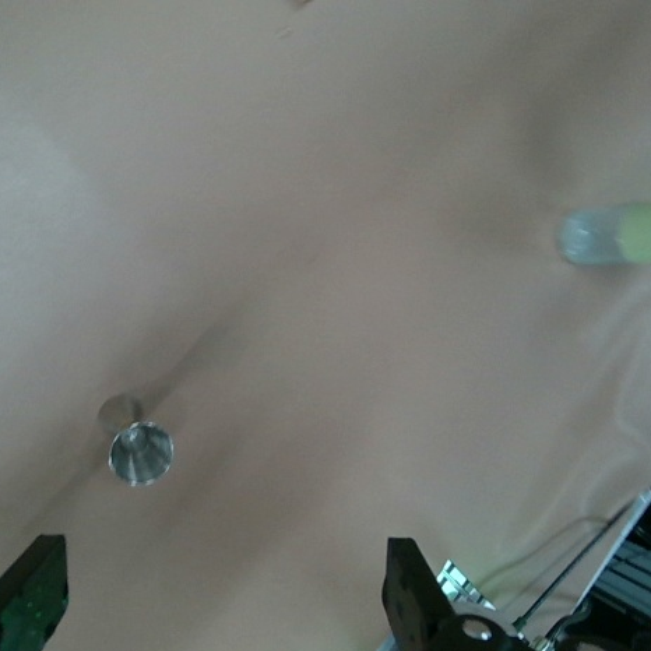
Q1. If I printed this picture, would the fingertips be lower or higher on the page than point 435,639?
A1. Higher

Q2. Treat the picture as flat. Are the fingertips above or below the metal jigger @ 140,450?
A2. Below

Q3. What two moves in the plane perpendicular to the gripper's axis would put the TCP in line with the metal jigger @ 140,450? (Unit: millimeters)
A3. Left: 83 millimeters, down: 41 millimeters

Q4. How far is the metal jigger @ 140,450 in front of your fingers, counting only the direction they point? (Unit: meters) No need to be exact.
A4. 0.24 meters

